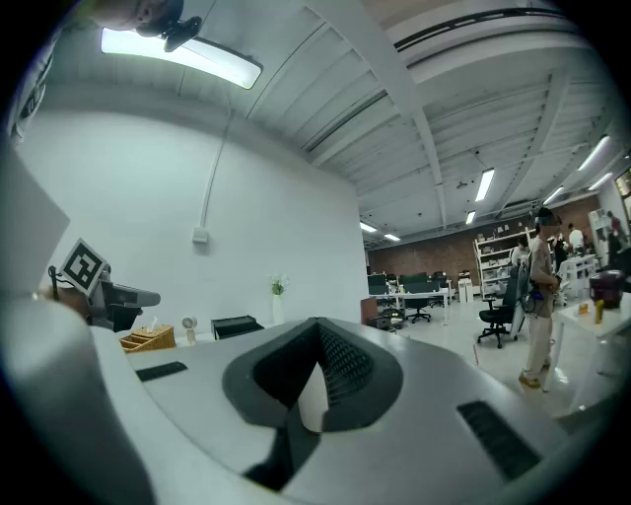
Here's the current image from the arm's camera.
Input: Let me know whether pixel 413,206 is farther from the camera than 55 in.
Output: yes
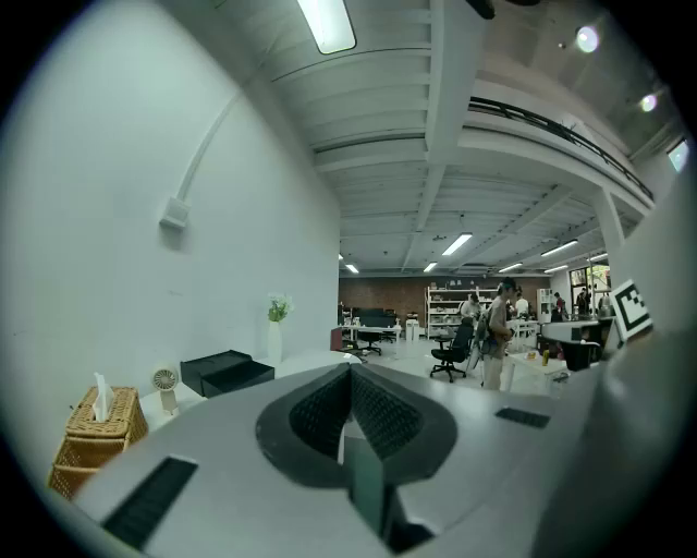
Input: Let me know whether pixel 350,323 is farther from the camera than 380 in.
Output: no
